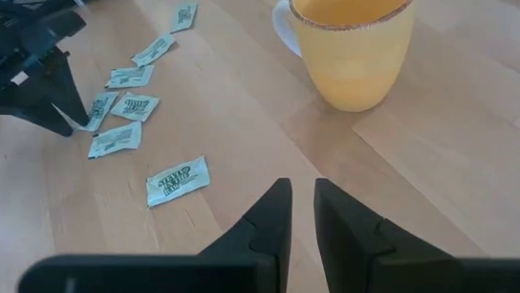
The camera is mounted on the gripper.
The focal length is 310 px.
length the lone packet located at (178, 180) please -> 0.061 m.
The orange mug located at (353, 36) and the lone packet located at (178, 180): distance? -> 0.193 m.
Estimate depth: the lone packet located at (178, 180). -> 0.288 m.
